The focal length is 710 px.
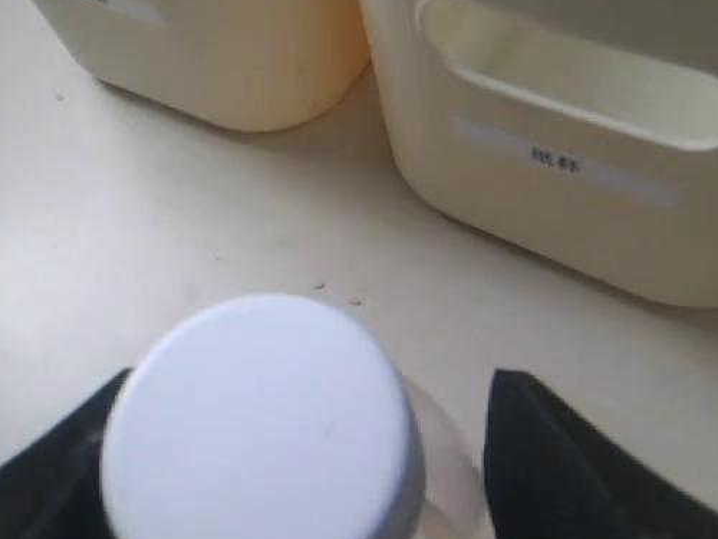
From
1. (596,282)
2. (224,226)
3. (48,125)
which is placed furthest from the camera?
(48,125)

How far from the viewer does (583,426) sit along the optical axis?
0.330 feet

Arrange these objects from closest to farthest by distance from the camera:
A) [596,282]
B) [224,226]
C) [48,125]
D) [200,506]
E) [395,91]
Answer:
1. [200,506]
2. [395,91]
3. [596,282]
4. [224,226]
5. [48,125]

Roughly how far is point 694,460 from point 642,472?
15.5cm

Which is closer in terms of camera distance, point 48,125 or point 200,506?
point 200,506

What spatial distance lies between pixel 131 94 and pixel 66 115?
0.032 meters

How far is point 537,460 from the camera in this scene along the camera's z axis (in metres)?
0.099

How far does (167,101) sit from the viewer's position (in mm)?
308

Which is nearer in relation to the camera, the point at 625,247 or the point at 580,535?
the point at 580,535

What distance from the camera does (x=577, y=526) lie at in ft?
0.284

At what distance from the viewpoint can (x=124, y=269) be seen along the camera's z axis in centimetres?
28.3

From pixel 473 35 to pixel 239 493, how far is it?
10.93 inches

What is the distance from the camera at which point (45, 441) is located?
0.296 feet

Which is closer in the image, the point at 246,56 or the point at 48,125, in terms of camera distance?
the point at 246,56

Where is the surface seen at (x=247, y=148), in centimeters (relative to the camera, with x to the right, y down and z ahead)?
(-4.9, -5.3, 30.5)

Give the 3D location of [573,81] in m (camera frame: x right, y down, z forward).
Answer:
(0.090, -0.079, 0.300)

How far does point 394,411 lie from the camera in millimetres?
82

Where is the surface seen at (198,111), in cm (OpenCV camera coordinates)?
(-6.9, -6.8, 30.1)

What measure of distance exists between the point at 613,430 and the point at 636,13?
0.453 ft

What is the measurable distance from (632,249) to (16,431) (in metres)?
0.220

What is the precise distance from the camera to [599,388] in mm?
239

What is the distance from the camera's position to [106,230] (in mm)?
294

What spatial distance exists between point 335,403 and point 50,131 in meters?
0.291
